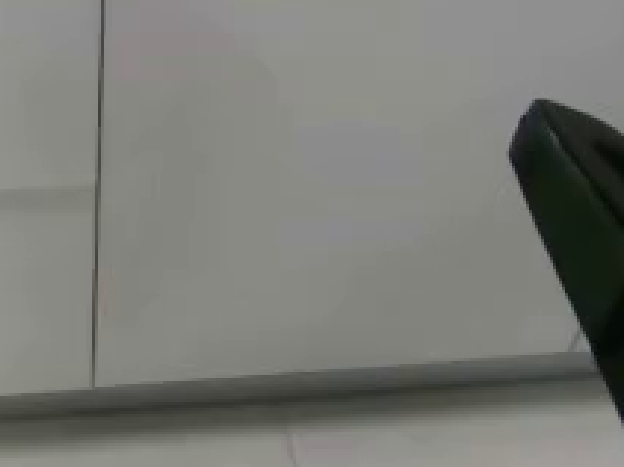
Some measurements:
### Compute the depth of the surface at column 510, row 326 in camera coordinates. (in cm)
approximately 81.2 centimetres

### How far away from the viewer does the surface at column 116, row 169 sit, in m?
approximately 0.593 metres

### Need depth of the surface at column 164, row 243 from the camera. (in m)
approximately 0.647 metres

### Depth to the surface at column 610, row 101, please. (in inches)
approximately 26.3 inches

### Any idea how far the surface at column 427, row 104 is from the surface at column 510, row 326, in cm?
approximately 25.3 centimetres

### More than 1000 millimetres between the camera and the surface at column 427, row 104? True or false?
false

